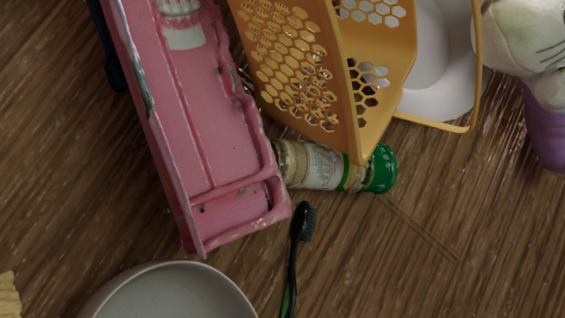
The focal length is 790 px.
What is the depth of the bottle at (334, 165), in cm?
62.0
